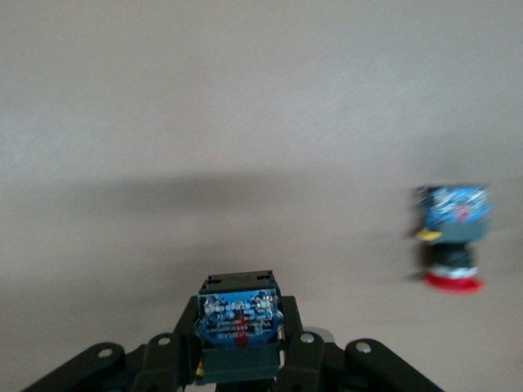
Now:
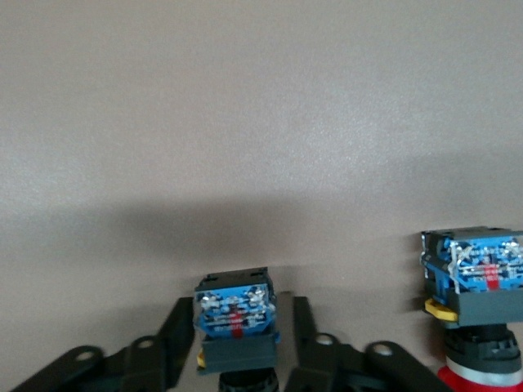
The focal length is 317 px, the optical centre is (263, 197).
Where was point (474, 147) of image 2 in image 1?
[464, 131]
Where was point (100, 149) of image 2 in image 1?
[213, 118]
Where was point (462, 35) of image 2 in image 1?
[465, 53]
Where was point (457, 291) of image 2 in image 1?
[439, 221]
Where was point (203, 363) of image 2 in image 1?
moved
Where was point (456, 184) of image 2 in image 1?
[449, 155]
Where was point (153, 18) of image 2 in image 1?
[254, 30]
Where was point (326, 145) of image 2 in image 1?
[365, 124]
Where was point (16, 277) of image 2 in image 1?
[155, 200]
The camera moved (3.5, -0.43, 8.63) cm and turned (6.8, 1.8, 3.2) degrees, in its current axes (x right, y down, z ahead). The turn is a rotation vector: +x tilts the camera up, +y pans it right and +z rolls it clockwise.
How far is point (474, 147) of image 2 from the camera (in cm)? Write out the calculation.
In image 1: (464, 131)
Lens distortion: small
Corrected for the turn = (464, 131) rotated by (-6.8, -1.8, -3.2) degrees = (444, 160)
Disparity in x = 444 - 474 = -30 px
Pixels from centre = 444 - 263 = 181 px
Depth = (focal length · move right - pixels from centre · move ahead) / disparity = (317 · 3.5 - 181 · 8.63) / (-30) = (1109.5 - 1562.03) / (-30) = -452.53 / (-30) = 15.1 cm
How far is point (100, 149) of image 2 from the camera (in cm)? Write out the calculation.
In image 1: (213, 118)
Lens distortion: small
Corrected for the turn = (213, 118) rotated by (-6.8, -1.8, -3.2) degrees = (201, 160)
Disparity in x = 201 - 100 = 101 px
Pixels from centre = 201 - 263 = -62 px
Depth = (focal length · move right - pixels from centre · move ahead) / disparity = (317 · 3.5 - (-62) · 8.63) / 101 = (1109.5 - (-535.06)) / 101 = 1644.56 / 101 = 16.3 cm
